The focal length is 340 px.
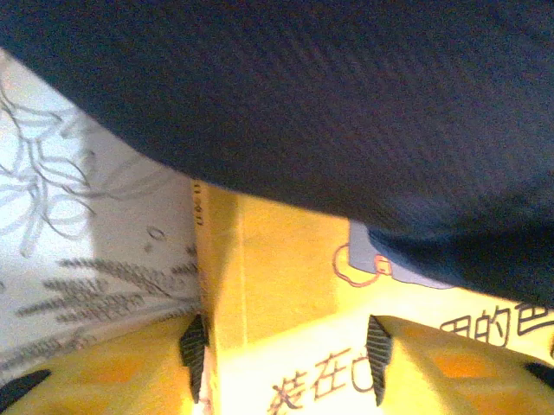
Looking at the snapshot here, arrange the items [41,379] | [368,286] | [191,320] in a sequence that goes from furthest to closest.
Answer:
[368,286]
[191,320]
[41,379]

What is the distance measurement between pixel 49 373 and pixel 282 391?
0.06 metres

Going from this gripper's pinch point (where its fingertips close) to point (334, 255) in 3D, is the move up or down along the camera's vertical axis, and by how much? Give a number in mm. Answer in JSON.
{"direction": "up", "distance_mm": 20}

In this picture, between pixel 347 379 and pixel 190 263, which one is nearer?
pixel 190 263

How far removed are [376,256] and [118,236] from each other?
2.92 inches

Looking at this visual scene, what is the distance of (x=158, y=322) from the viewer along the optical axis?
0.08 m

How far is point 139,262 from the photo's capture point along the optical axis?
0.08 m

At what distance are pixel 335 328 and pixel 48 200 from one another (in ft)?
0.28

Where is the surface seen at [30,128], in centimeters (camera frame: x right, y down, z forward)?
(-5.0, -1.6, 6.6)

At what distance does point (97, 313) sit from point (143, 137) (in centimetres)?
4.6

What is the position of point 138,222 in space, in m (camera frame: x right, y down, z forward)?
(-0.034, 0.004, 0.081)

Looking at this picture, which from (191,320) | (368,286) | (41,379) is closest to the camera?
(41,379)

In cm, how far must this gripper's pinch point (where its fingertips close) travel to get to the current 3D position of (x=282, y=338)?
0.7

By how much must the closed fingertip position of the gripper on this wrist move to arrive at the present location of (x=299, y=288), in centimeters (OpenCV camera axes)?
(0.4, -1.1, 0.4)

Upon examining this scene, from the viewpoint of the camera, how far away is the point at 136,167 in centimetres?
7.8

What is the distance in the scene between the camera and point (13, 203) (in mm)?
68

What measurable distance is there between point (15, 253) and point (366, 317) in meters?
0.10

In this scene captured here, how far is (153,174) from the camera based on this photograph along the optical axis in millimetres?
80

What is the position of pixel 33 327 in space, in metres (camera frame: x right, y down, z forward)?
(-0.056, 0.027, 0.076)

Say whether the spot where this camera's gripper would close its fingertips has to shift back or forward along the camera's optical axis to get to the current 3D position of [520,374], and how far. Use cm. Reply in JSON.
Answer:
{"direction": "back", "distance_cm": 3.4}

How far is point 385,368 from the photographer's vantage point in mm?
79

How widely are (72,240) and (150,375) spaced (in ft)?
0.12

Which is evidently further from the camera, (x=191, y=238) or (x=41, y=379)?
(x=191, y=238)

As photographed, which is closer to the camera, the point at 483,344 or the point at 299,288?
the point at 483,344

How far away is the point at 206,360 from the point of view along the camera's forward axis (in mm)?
98

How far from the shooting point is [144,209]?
81 mm

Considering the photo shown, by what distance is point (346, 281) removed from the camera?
104mm
